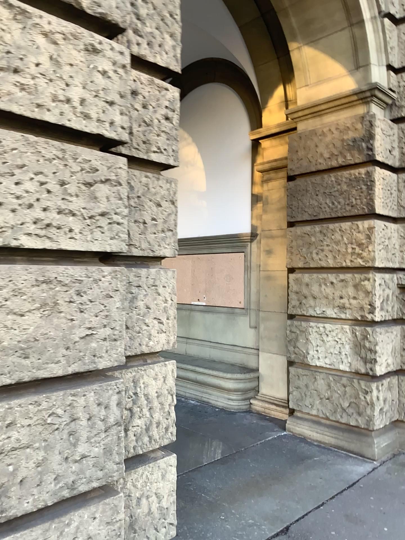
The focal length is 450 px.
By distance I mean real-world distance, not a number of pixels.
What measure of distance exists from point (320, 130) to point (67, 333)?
372 centimetres

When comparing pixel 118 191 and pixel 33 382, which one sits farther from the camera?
pixel 118 191

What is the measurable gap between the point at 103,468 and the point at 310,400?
3.19m

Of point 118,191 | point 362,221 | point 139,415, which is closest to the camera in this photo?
point 118,191

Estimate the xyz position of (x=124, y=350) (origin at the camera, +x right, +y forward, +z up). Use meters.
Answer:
(-0.36, 2.09, -0.40)

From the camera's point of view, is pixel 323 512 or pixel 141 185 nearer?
pixel 141 185

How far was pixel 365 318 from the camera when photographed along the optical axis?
14.0ft

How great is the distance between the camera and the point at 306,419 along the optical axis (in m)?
4.72

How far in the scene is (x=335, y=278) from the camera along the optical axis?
450 cm

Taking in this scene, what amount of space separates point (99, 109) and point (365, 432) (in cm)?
385

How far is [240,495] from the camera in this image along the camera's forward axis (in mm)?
3414

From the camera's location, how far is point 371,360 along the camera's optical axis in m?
4.24

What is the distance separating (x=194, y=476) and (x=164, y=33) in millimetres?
3280

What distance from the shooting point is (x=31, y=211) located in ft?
5.71

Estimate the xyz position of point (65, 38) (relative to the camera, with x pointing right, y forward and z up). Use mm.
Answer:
(-564, 1854, 935)

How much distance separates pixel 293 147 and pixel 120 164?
328cm

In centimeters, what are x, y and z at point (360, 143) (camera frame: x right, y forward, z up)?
(154, 433, 117)

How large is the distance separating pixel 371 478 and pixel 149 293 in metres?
2.76

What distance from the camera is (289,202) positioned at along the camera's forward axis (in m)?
5.00

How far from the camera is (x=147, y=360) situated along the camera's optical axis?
2434 mm

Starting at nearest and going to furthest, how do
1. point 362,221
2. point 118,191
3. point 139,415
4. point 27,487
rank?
point 27,487, point 118,191, point 139,415, point 362,221

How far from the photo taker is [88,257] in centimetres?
208

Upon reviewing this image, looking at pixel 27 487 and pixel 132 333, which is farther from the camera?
pixel 132 333
